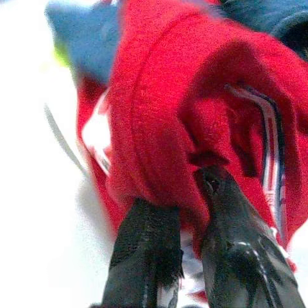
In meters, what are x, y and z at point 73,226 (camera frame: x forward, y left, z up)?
(0.213, 0.066, -0.059)

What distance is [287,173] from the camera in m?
0.11

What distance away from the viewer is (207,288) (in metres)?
0.07

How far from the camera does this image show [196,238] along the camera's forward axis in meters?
0.07

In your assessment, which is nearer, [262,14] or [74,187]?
[262,14]

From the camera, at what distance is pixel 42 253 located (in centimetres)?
20.3

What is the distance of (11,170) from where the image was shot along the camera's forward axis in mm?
259

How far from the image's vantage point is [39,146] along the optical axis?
10.76 inches

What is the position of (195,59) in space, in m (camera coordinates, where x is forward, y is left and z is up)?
(0.064, -0.010, 0.023)

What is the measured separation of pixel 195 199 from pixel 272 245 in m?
0.02

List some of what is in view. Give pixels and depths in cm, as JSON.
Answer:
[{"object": "red garment", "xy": [168, 109], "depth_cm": 5.9}]

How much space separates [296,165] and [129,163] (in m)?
0.08

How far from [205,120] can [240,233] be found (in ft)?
0.13

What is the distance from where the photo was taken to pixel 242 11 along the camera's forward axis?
183mm

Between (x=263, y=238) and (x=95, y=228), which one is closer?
(x=263, y=238)

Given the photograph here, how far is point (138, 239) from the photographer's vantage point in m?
0.06

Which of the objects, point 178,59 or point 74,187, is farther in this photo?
point 74,187
